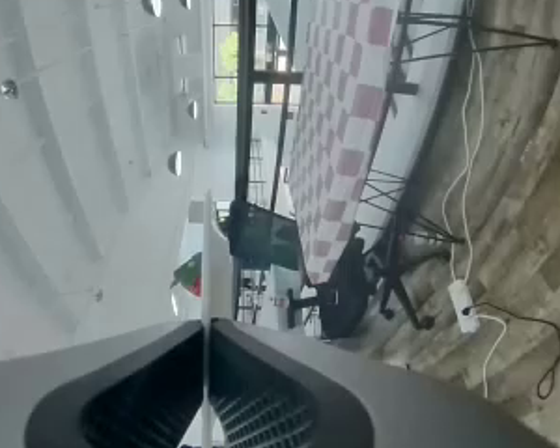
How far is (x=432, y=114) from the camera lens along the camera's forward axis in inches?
55.22

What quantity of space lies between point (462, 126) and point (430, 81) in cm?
29.0

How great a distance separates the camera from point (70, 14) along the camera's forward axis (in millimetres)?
2938

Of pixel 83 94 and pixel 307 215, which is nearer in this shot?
pixel 307 215

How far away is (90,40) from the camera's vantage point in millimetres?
3559

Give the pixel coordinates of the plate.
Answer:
(208, 258)

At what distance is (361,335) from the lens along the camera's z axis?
8.031 ft

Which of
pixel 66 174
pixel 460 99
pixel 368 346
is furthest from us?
pixel 66 174

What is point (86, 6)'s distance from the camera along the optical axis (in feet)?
10.57

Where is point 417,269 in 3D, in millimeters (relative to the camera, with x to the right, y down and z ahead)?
(830, 281, 1706)

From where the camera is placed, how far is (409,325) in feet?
5.81

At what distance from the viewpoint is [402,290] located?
168.0cm

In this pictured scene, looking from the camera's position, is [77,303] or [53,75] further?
[77,303]

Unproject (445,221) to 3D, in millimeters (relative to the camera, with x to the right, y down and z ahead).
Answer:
(890, -1, 1490)

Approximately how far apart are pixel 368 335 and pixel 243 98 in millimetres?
2023

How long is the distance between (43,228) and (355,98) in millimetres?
4444

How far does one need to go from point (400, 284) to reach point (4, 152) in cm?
424.1

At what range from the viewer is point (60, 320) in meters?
3.67
